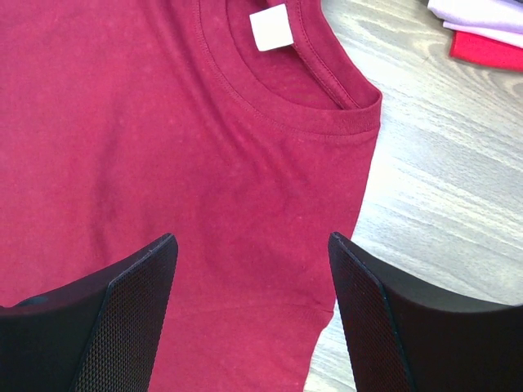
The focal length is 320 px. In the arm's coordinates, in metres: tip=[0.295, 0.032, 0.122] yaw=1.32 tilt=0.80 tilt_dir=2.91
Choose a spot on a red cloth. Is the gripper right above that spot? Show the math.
Red cloth: pixel (472, 48)
Where the gripper would land: (258, 213)
Error right in the image: about 0.160 m
Error up in the image: about 0.121 m
Image right, in the arm's axes = (cos(yaw), sin(yaw)) = (cos(1.32), sin(1.32)) = (0.248, 0.969)
Image up, in the arm's axes = (-sin(yaw), cos(yaw)) = (-0.969, 0.248)
Move = error right * image right + error up * image up = 0.160 * (0.248, 0.969) + 0.121 * (-0.969, 0.248) = (-0.078, 0.185) m
Target = tip + move = (0.295, 0.032) + (-0.078, 0.185) = (0.217, 0.217) m
Length of the move = sqrt((-0.078)^2 + 0.185^2) = 0.201 m
Lined up (within 0.02 m)? 0.201 >= 0.02, so no
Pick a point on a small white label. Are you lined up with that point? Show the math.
Small white label: pixel (271, 28)
Where the gripper would land: (258, 213)
Error right in the image: about 0.012 m
Error up in the image: about 0.132 m
Image right, in the arm's axes = (cos(yaw), sin(yaw)) = (cos(1.32), sin(1.32)) = (0.248, 0.969)
Image up, in the arm's axes = (-sin(yaw), cos(yaw)) = (-0.969, 0.248)
Move = error right * image right + error up * image up = 0.012 * (0.248, 0.969) + 0.132 * (-0.969, 0.248) = (-0.125, 0.044) m
Target = tip + move = (0.295, 0.032) + (-0.125, 0.044) = (0.170, 0.076) m
Length of the move = sqrt((-0.125)^2 + 0.044^2) = 0.133 m
Lined up (within 0.02 m)? 0.133 >= 0.02, so no
